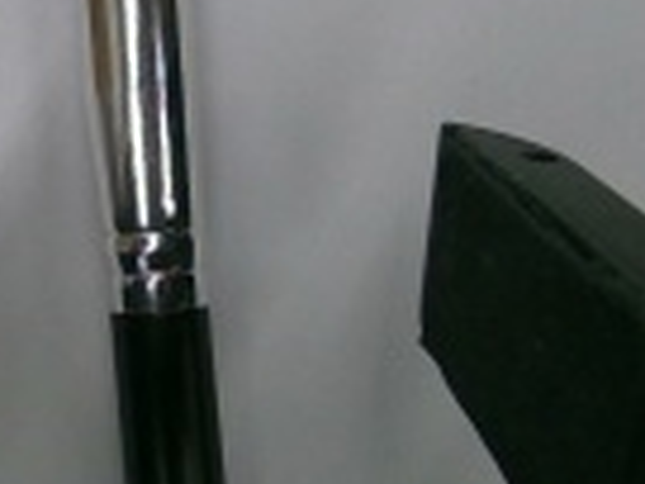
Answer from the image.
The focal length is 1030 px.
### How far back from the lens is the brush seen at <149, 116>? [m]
Relative to the camera, the brush seen at <149, 116> sits at a depth of 0.121 m.

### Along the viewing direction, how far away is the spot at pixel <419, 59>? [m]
The camera is separated from the spot at pixel <419, 59> by 0.135 m.

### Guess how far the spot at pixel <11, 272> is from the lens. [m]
The depth of the spot at pixel <11, 272> is 0.126 m.

